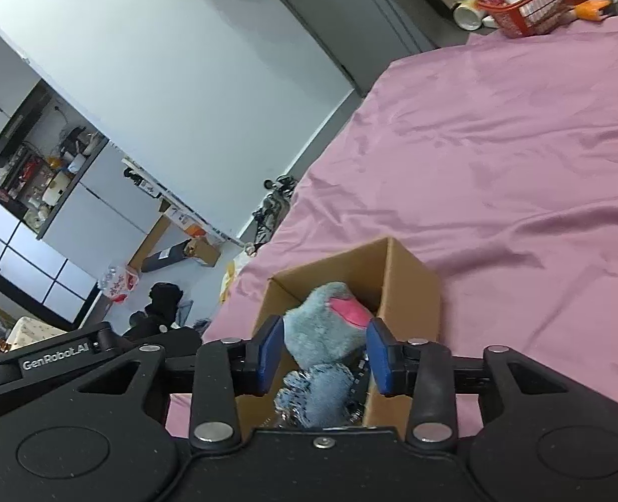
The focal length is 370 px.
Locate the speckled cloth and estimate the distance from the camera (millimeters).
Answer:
(319, 390), 291 millimeters

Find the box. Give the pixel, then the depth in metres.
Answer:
(414, 291), 0.285 metres

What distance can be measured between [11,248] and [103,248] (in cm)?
95.1

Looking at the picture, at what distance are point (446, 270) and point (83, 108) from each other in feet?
4.484

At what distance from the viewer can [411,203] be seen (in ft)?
1.407

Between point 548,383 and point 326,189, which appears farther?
point 326,189

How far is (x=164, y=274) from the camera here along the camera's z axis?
2.027 m

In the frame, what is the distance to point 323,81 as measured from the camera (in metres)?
1.587

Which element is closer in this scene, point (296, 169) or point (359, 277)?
point (359, 277)

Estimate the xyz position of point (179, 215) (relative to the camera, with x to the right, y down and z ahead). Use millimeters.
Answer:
(-664, -179, 1833)

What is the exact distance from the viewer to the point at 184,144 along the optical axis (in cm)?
135.4

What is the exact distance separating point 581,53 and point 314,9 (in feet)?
4.220

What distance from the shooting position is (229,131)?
1.432m

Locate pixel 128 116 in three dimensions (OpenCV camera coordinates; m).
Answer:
(-0.676, -0.491, 1.206)

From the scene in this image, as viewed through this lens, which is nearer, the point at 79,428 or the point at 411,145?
the point at 79,428

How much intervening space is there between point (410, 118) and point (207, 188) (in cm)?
109.3

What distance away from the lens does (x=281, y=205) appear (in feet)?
4.851

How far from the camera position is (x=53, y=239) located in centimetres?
208.9

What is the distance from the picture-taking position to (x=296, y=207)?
1.950 ft
